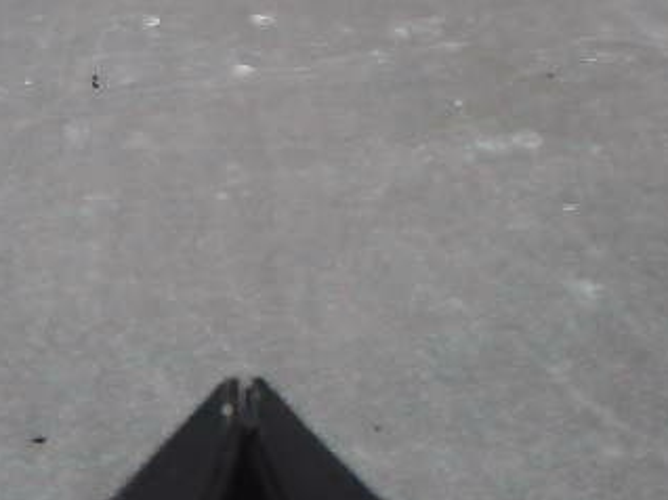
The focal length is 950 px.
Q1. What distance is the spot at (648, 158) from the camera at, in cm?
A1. 43.1 centimeters

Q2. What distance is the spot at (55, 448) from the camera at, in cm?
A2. 27.0 centimeters

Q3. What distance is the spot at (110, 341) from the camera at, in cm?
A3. 30.9 centimeters

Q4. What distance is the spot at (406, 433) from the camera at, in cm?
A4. 28.5 centimeters

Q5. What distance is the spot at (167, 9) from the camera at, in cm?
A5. 54.8 centimeters

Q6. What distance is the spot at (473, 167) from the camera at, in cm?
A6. 41.6 centimeters

